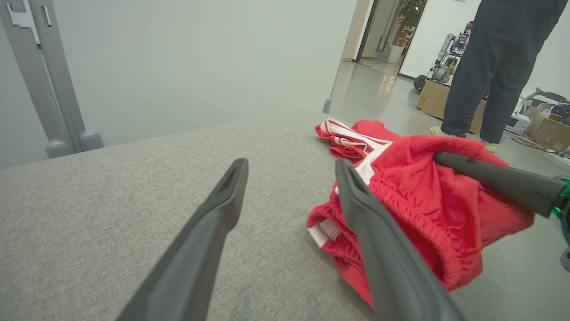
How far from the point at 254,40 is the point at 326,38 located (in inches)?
14.05

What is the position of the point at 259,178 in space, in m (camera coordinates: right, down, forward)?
(-0.035, 0.033, 0.266)

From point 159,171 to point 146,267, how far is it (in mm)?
121

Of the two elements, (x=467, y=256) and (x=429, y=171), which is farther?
(x=429, y=171)

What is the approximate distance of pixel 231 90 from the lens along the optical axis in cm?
71.6

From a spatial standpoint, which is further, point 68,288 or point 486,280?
point 486,280

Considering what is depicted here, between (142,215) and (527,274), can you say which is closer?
(142,215)

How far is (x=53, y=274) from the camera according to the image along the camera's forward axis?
0.134m

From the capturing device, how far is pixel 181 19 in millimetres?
524

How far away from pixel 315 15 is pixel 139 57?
2.009 ft

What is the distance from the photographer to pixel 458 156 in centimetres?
17.8

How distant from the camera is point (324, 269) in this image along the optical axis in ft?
0.601

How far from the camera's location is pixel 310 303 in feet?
0.518

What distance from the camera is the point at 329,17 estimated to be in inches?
33.44

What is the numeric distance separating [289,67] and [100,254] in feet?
2.645

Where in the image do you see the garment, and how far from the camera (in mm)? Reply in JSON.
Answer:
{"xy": [423, 209], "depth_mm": 155}

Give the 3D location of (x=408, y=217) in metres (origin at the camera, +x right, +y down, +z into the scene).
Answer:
(0.081, 0.045, 0.146)

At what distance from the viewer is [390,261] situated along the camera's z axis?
2.48 inches
